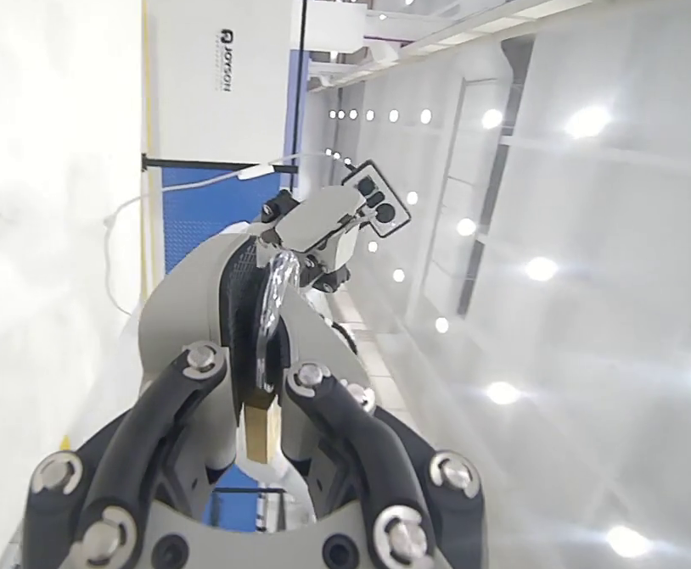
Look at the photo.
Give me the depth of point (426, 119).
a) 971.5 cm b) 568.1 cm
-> a)
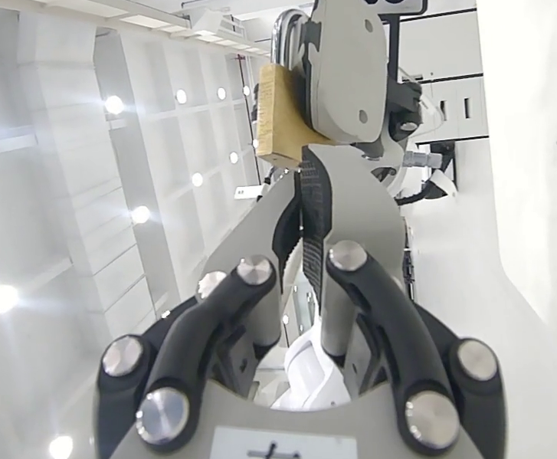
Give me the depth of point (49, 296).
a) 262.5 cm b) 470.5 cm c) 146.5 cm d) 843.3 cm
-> b)
